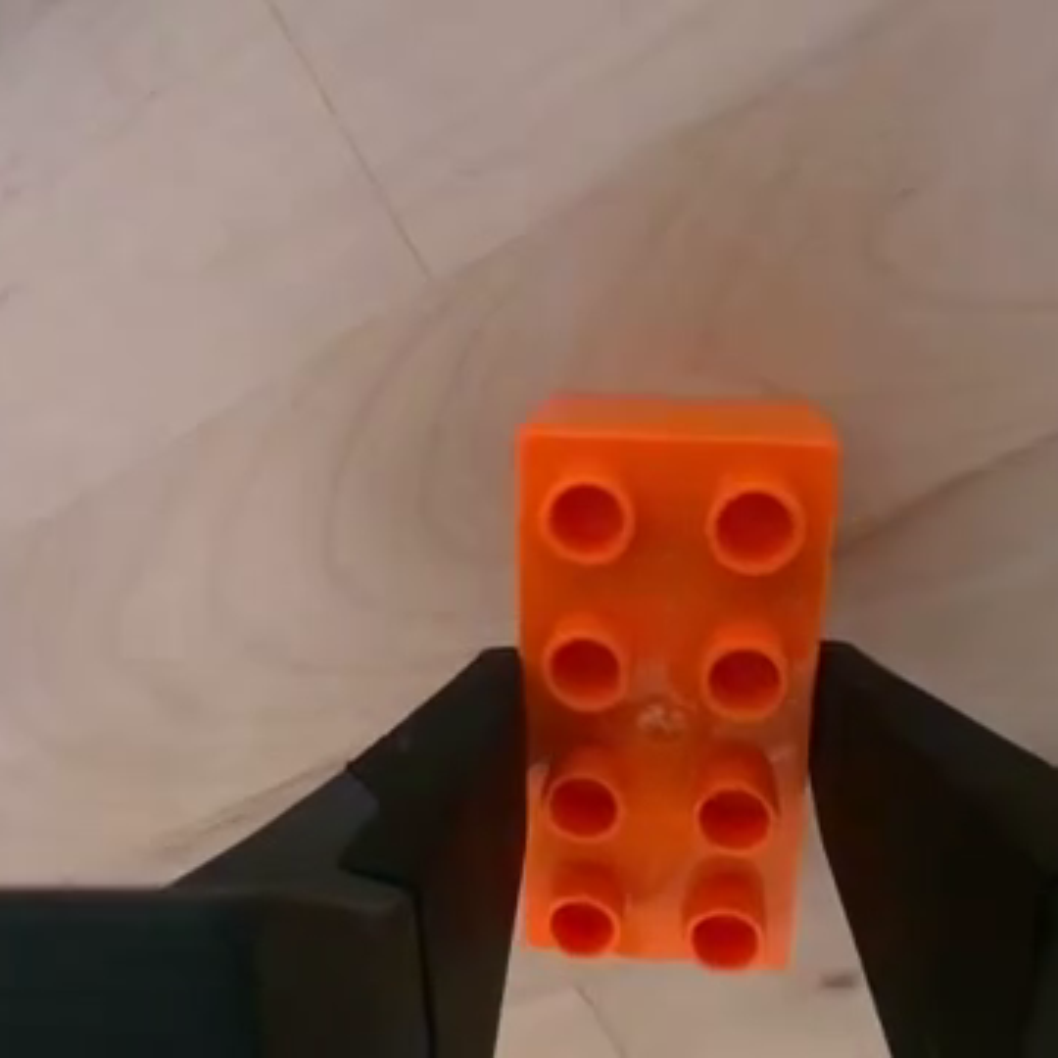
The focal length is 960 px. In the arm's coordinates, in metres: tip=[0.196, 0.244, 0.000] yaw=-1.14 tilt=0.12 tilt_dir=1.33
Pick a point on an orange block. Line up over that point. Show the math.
Orange block: pixel (668, 706)
Spot straight below the gripper: (668, 703)
Error right in the picture ~ 0.000 m
Error up in the picture ~ 0.005 m
Picture right, in the arm's axes = (cos(yaw), sin(yaw)) = (cos(-1.14), sin(-1.14)) = (0.418, -0.909)
Picture up, in the arm's axes = (-sin(yaw), cos(yaw)) = (0.909, 0.418)
Move = error right * picture right + error up * picture up = 0.000 * (0.418, -0.909) + 0.005 * (0.909, 0.418) = (0.005, 0.002) m
Goal = tip + move = (0.196, 0.244) + (0.005, 0.002) = (0.201, 0.246) m
Length of the move = sqrt(0.005**2 + 0.002**2) = 0.005 m
Lined up to begin with (within 0.02 m)? 0.005 < 0.02, so yes
